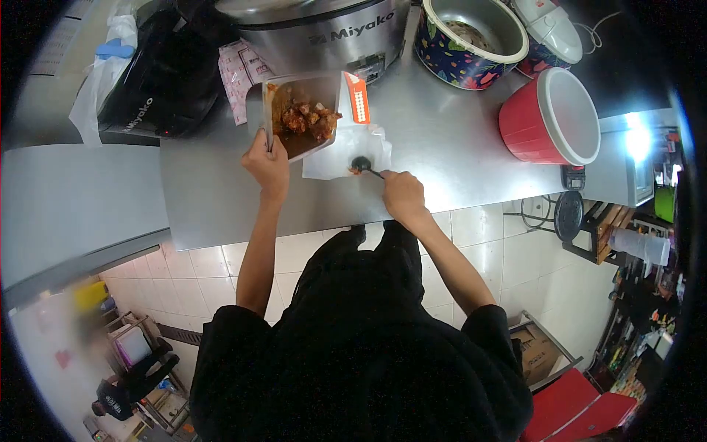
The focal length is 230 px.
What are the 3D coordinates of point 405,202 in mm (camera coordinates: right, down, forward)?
(95, -33, 351)

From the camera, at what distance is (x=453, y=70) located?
387 mm

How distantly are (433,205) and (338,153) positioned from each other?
0.27m

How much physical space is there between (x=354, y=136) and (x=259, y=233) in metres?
0.33

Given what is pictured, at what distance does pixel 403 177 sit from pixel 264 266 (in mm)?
281

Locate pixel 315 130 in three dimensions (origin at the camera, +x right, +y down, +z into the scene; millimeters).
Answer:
(-59, -182, 419)

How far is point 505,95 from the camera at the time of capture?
1.468 feet

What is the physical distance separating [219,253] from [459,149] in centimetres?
161.3

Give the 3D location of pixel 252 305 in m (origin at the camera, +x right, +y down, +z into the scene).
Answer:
(-0.166, 0.147, 0.364)

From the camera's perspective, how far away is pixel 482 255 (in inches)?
51.01

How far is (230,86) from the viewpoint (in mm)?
493

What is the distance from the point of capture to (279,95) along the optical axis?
0.39m

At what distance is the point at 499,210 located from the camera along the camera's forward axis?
121.7 centimetres

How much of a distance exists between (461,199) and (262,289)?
505 mm

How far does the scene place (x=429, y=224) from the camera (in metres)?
0.34

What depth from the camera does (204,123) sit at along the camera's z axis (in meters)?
0.53

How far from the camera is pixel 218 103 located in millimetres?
511
